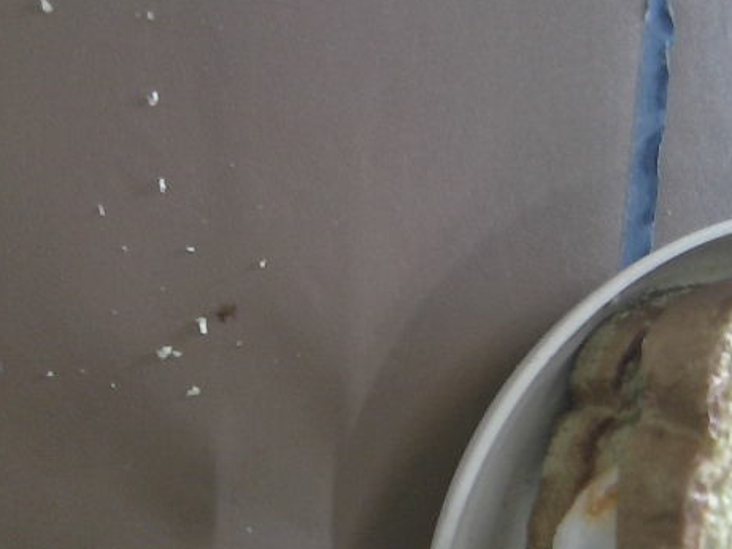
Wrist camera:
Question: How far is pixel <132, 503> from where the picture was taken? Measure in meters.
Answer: Around 0.168 m.

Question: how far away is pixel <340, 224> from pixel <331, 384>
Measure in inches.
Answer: Around 1.5 in.

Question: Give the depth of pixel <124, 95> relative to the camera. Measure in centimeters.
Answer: Around 16.0 cm.

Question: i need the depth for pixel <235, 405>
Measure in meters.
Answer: Around 0.173 m.

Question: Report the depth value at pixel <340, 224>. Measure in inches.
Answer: Around 7.0 in.

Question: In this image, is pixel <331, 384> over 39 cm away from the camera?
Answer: No.

